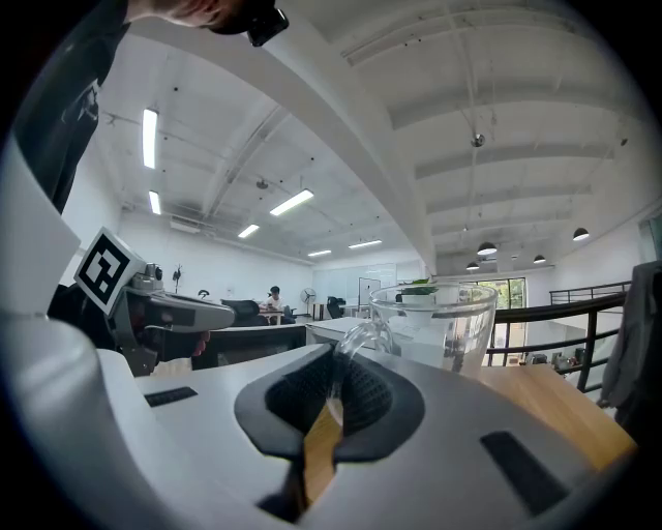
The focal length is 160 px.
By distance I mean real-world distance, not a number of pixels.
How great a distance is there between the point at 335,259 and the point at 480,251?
5.68 meters

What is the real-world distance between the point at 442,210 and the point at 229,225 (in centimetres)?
721.3

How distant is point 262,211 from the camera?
190.22 inches

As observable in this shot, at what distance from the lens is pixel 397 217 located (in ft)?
7.09

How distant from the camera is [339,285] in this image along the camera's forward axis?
23.653 feet

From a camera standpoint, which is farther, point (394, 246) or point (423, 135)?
point (394, 246)

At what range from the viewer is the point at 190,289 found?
14.060 feet

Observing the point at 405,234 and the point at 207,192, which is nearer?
the point at 405,234

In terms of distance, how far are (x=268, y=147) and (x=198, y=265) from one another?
4.71m

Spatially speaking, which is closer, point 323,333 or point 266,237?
point 323,333

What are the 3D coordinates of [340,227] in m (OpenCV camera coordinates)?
(0.243, -1.607, 6.189)

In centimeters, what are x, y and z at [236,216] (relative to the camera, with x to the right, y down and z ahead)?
(-354.2, -181.2, 497.1)

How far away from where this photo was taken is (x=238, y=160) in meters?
2.52

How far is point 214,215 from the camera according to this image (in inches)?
178.35

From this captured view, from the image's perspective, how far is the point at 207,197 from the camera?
3.52 meters

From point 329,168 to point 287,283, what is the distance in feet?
17.30

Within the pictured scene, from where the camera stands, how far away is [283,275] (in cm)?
696.0
